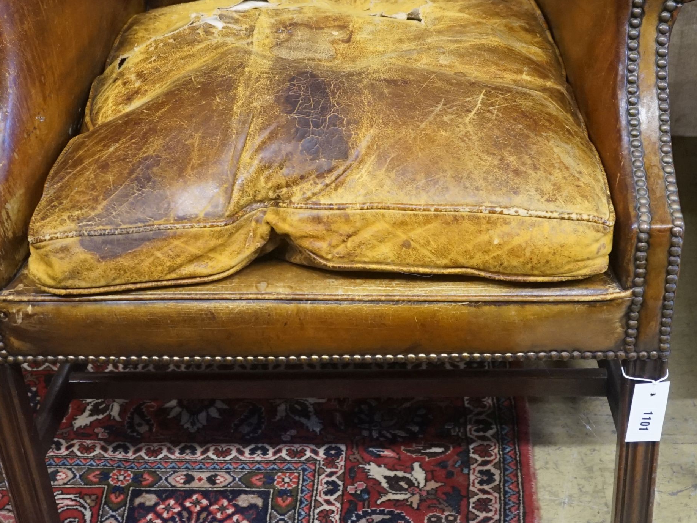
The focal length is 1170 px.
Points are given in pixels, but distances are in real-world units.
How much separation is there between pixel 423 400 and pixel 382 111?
64 centimetres

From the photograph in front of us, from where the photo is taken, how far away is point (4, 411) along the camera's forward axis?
1436mm

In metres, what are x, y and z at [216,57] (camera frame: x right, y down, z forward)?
(-0.17, -0.26, 1.48)

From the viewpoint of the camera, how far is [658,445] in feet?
4.75

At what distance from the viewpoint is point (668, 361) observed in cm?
176

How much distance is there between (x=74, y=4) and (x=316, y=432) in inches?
28.8

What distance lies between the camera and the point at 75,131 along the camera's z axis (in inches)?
59.4

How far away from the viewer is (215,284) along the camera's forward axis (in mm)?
1324

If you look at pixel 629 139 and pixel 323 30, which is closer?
pixel 629 139

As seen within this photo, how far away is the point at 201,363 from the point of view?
1.40 m

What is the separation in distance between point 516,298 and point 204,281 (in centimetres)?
35

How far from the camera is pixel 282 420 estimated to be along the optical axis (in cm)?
182

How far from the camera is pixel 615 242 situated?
1322 mm

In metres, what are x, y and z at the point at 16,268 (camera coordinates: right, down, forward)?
(-0.39, 0.01, 1.36)

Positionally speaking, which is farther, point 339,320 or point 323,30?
point 323,30

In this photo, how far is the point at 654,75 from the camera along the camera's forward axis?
130 centimetres

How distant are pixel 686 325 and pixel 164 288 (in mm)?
1025

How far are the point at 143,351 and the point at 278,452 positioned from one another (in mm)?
458

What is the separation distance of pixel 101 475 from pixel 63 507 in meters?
0.08

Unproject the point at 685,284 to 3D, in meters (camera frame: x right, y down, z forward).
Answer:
(0.59, 0.04, 2.07)
